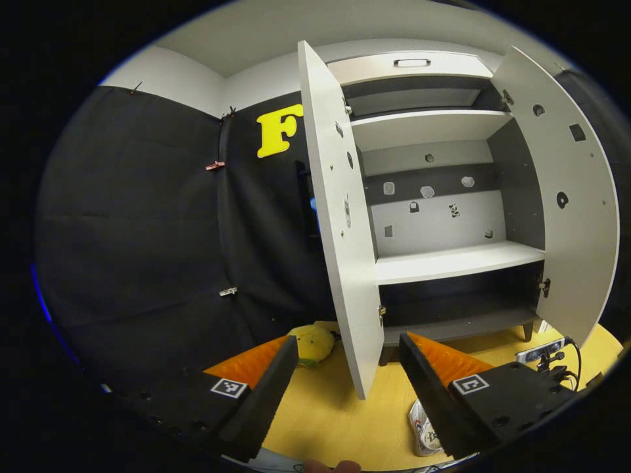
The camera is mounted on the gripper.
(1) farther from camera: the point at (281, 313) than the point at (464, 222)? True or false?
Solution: True.
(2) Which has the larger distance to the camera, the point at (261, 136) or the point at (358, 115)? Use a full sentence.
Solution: Of the point at (261, 136) and the point at (358, 115), the one sitting further away is the point at (261, 136).
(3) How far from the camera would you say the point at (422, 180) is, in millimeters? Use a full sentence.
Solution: Along the camera's viewing axis, the point at (422, 180) is 639 millimetres out.
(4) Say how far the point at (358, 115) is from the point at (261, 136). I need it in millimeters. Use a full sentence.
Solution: A straight line from the point at (358, 115) to the point at (261, 136) would be 548 millimetres long.
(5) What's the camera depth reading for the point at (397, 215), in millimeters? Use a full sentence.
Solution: The point at (397, 215) lies at roughly 689 millimetres from the camera.
